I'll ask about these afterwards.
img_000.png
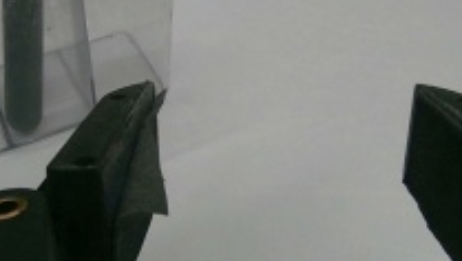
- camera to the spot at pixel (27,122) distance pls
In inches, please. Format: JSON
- {"estimate_in": 8.5}
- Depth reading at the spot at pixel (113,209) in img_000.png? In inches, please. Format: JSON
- {"estimate_in": 2.9}
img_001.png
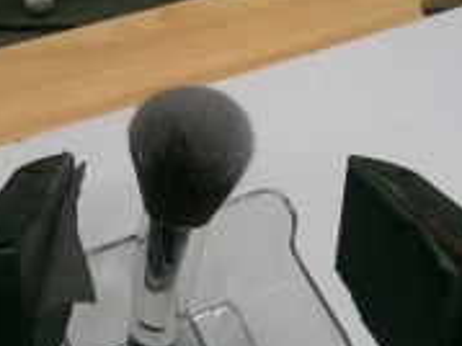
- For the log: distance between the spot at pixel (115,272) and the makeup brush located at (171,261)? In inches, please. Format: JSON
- {"estimate_in": 1.4}
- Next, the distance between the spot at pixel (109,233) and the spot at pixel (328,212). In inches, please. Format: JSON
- {"estimate_in": 4.8}
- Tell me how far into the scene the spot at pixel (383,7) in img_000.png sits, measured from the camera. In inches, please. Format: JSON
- {"estimate_in": 13.3}
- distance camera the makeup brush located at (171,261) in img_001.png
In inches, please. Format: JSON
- {"estimate_in": 6.5}
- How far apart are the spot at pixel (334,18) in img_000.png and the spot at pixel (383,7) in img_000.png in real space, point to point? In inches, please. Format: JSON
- {"estimate_in": 1.7}
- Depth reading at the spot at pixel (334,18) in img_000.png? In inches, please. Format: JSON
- {"estimate_in": 12.7}
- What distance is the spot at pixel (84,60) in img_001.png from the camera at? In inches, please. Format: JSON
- {"estimate_in": 15.1}
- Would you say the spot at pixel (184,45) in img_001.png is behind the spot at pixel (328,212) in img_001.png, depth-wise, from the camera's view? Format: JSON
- {"estimate": true}
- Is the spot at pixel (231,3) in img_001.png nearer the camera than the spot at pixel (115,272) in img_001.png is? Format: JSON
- {"estimate": false}
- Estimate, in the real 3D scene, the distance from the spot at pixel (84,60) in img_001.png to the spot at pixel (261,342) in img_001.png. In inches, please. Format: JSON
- {"estimate_in": 9.1}
